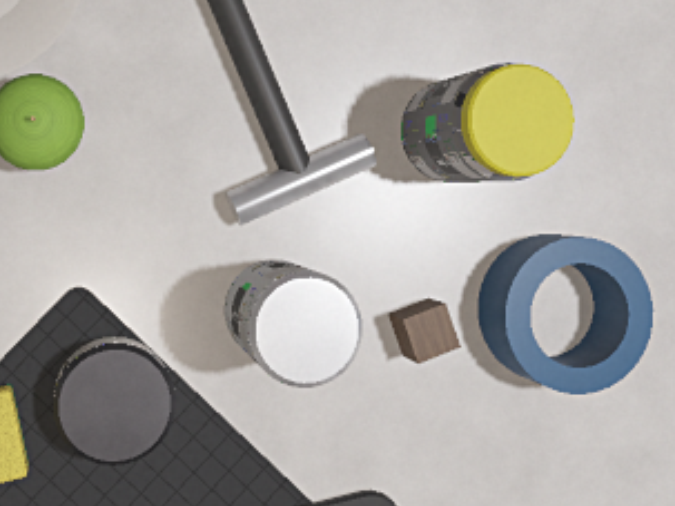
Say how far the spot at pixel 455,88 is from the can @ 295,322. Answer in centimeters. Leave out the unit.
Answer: 18.9
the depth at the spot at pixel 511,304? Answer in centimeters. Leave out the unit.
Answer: 70.2
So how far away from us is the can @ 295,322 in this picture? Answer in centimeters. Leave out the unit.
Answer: 59.6
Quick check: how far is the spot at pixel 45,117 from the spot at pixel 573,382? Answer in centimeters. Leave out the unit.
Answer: 42.1
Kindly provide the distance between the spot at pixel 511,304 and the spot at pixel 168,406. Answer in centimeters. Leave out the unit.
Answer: 25.6
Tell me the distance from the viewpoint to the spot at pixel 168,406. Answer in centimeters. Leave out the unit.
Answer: 65.2
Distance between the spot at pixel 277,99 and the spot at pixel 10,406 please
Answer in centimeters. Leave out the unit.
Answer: 28.6
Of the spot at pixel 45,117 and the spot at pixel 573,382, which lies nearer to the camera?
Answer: spot at pixel 45,117
